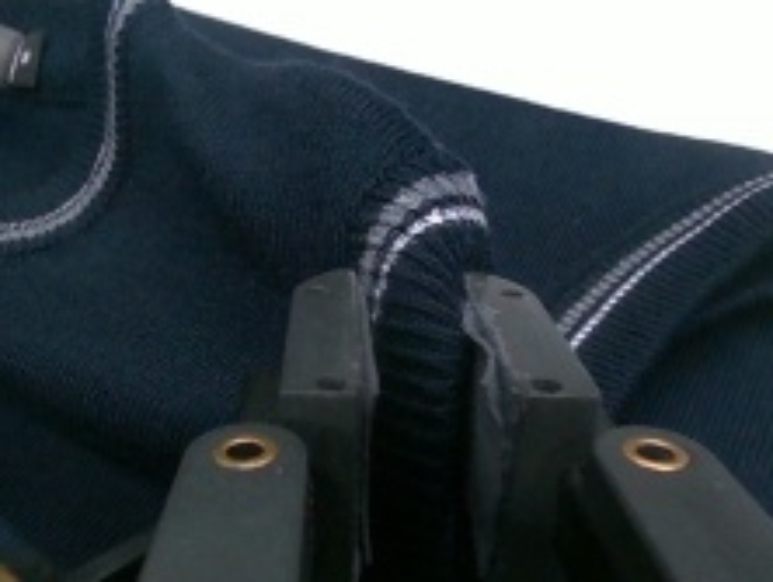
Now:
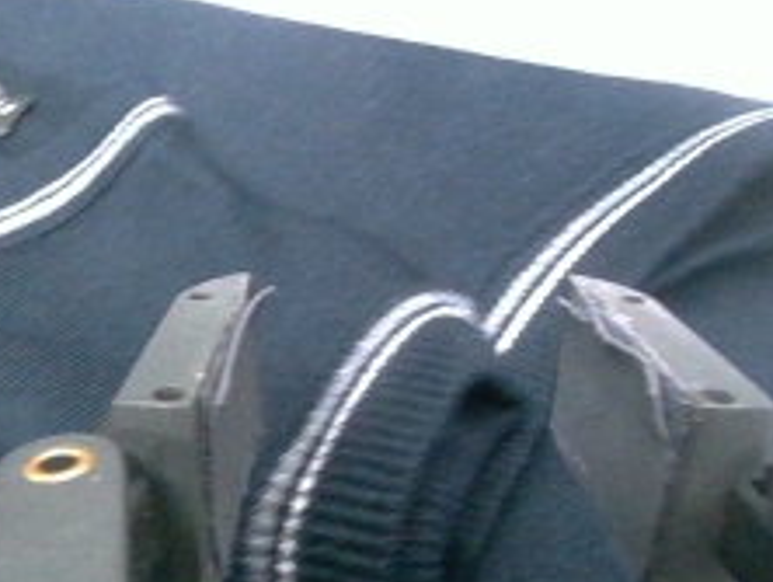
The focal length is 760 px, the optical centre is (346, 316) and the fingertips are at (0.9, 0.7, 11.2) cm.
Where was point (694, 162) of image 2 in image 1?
[739, 207]
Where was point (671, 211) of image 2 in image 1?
[715, 250]
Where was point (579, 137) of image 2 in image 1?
[629, 184]
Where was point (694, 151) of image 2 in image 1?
[739, 198]
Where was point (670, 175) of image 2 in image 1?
[715, 219]
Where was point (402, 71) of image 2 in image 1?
[459, 116]
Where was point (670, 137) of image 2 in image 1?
[716, 186]
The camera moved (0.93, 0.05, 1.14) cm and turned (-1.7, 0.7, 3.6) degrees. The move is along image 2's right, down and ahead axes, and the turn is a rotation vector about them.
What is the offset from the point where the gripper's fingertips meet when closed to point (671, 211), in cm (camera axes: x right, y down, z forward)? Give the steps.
Same point in image 1: (715, 250)
Lens distortion: too large to triangulate
Estimated depth ≈ 16.5 cm
Right of the camera = (x − centre x) × depth / focal length = (671 − 346) × 16.5 / 760 = 7.1 cm
Down from the camera = (y − centre y) × depth / focal length = (211 − 316) × 16.5 / 760 = -2.3 cm
From the fingertips = (right, down, depth) − fingertips = (7.1, -2.3, 16.5) − (0.9, 0.7, 11.2) = (6.2, -3.0, 5.3) cm
Would the fingertips close on that exact spot? no
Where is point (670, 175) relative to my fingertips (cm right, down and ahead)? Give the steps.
Same point in image 1: (715, 219)
Lens distortion: too large to triangulate
Estimated depth ≈ 16.9 cm
Right of the camera = (x − centre x) × depth / focal length = (670 − 346) × 16.9 / 760 = 7.2 cm
Down from the camera = (y − centre y) × depth / focal length = (175 − 316) × 16.9 / 760 = -3.1 cm
From the fingertips = (right, down, depth) − fingertips = (7.2, -3.1, 16.9) − (0.9, 0.7, 11.2) = (6.3, -3.8, 5.7) cm
Would the fingertips close on that exact spot? no
